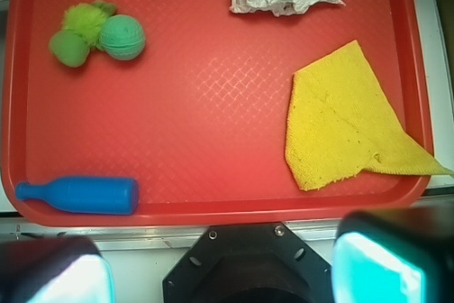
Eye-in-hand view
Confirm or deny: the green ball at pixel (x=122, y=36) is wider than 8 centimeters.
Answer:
no
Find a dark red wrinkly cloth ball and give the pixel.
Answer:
no dark red wrinkly cloth ball visible
